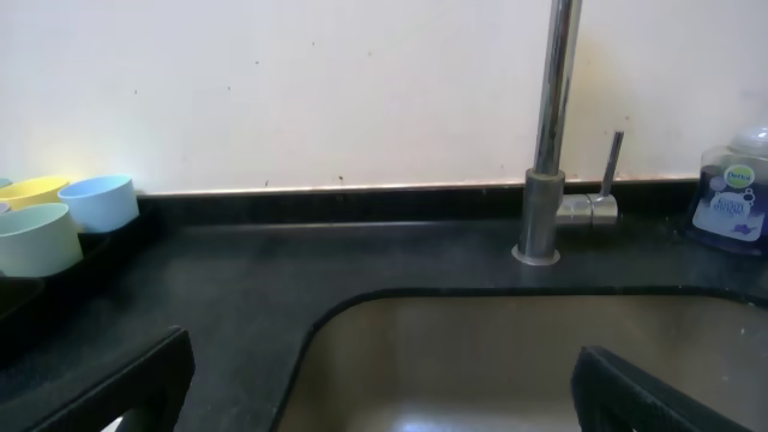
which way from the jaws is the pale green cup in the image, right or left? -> left
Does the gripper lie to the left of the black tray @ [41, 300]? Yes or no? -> no
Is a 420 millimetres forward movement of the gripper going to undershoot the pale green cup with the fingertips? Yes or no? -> no
